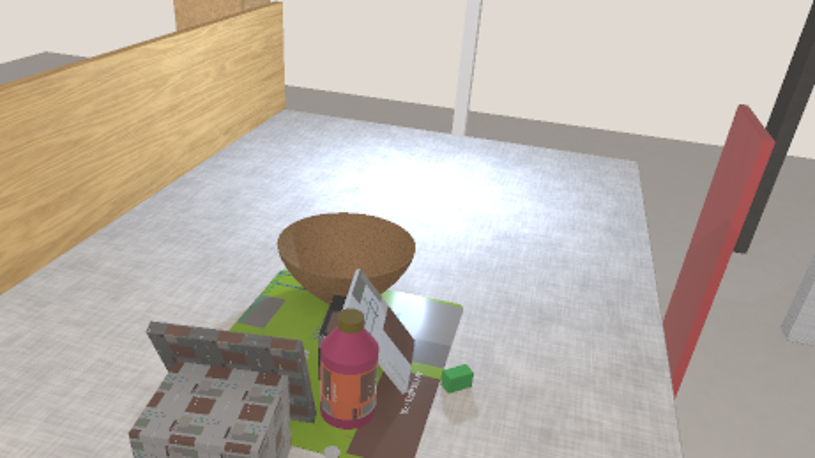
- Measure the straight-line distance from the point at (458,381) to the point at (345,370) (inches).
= 6.9
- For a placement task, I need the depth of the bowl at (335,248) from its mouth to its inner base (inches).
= 3.4
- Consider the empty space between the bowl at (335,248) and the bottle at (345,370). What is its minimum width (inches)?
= 5.0
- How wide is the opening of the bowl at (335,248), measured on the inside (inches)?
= 8.0
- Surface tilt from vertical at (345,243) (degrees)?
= 36
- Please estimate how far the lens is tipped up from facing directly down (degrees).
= 63
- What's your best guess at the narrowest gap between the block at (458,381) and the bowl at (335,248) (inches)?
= 6.2
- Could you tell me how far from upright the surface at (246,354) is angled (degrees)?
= 21
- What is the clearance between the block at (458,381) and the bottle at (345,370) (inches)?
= 3.8
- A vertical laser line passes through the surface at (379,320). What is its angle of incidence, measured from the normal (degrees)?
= 52
